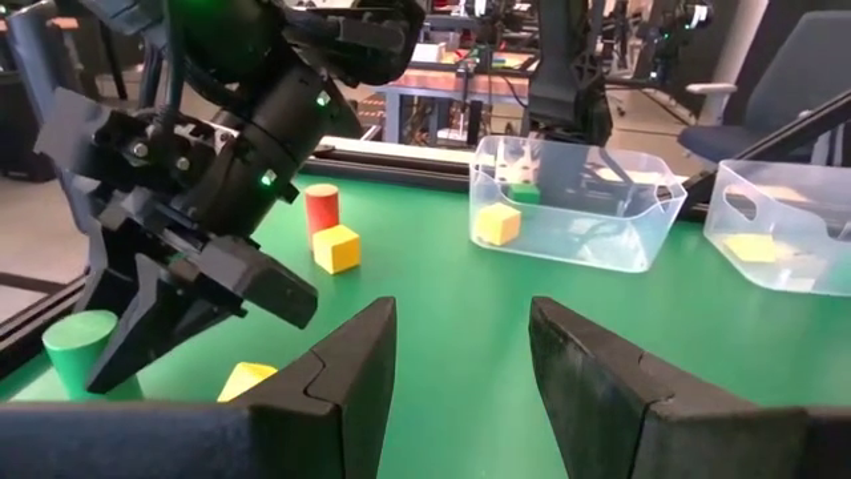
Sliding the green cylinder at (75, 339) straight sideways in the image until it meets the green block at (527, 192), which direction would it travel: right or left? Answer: right
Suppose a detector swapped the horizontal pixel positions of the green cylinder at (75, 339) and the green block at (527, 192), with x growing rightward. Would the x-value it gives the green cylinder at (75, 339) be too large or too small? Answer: too large
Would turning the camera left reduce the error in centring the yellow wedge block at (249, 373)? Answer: yes
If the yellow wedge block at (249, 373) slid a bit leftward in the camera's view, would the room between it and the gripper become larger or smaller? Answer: larger
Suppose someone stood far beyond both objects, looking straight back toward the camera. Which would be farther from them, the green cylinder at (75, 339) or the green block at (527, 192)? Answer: the green cylinder
